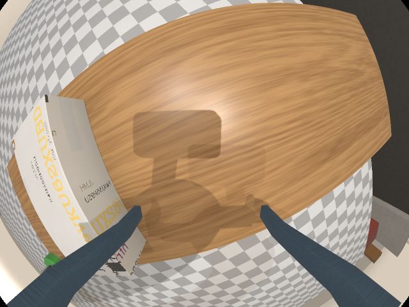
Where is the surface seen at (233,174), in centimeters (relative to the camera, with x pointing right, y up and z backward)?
(2.3, -1.7, -12.2)

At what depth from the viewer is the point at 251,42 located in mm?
103

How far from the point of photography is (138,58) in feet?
0.34

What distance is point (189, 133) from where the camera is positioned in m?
0.12

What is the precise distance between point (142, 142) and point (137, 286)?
0.695 feet

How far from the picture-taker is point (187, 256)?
0.14m

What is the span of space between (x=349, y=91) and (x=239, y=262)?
0.758 ft

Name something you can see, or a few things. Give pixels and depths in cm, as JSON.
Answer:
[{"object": "box", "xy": [72, 181], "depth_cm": 7.4}]

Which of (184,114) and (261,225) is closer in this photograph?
(184,114)

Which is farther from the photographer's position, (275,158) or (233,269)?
(233,269)

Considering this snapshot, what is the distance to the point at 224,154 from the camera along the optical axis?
0.390ft

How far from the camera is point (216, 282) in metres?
0.15

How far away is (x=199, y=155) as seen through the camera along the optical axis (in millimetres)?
119

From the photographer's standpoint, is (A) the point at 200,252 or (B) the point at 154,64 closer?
(B) the point at 154,64

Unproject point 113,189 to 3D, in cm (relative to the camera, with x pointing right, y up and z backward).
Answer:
(-8.0, -3.2, -11.8)

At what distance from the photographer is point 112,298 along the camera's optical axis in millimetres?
165

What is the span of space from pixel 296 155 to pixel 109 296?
37.7cm

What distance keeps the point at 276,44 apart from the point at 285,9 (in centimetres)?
5.5
